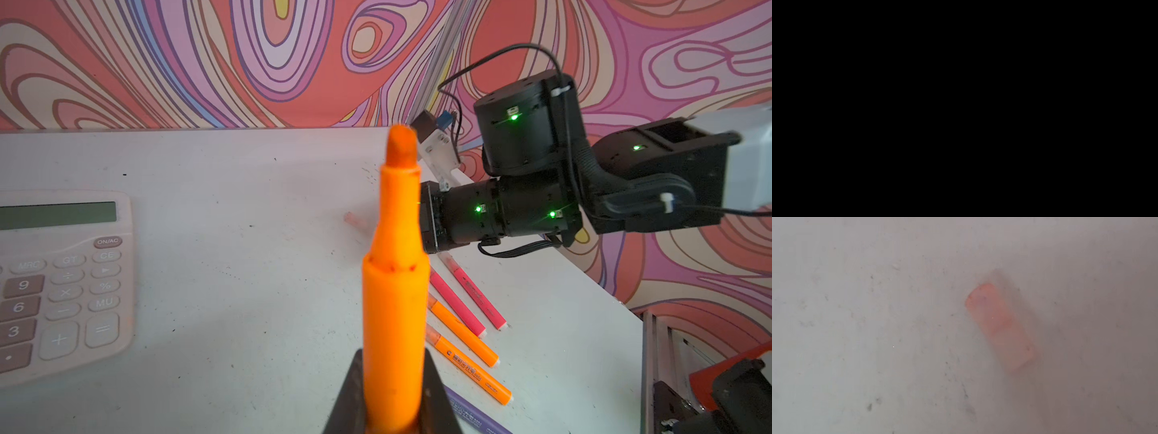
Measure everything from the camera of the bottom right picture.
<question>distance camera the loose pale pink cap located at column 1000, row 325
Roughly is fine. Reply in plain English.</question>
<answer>About 6 in from the camera.</answer>
